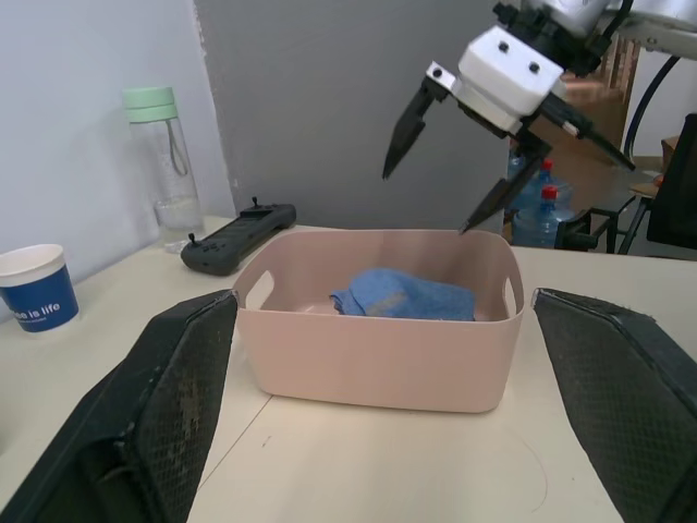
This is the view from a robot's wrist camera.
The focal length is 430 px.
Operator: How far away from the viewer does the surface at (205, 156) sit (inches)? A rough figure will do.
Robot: 33
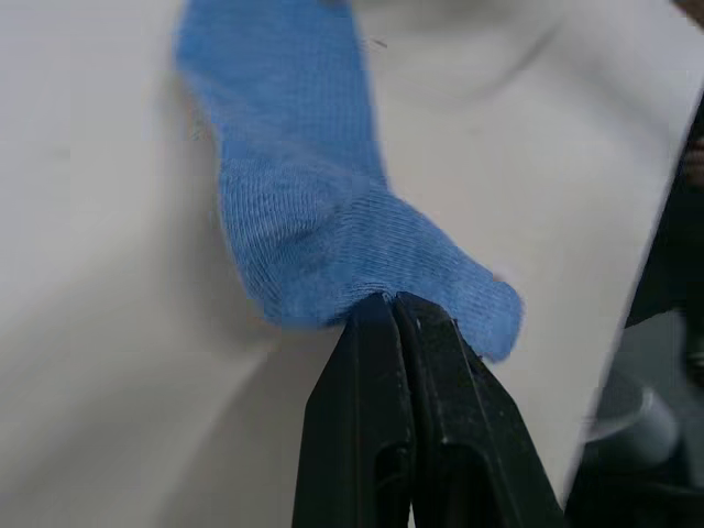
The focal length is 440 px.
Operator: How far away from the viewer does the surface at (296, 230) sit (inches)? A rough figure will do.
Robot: 4
